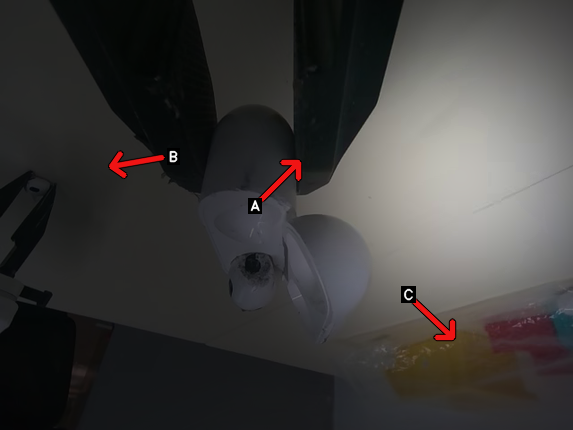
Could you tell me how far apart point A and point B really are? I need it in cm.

They're about 21.1 cm apart.

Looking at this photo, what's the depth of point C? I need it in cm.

Approximately 46.5 cm.

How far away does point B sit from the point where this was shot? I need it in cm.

Roughly 24.1 cm.

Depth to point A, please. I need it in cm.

It's 7.3 cm away.

